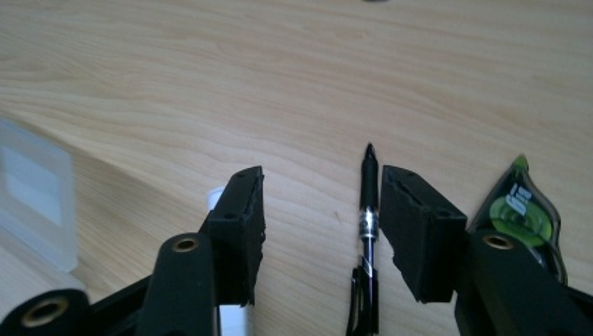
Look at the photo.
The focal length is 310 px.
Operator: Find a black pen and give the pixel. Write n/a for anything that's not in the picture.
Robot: (x=367, y=231)
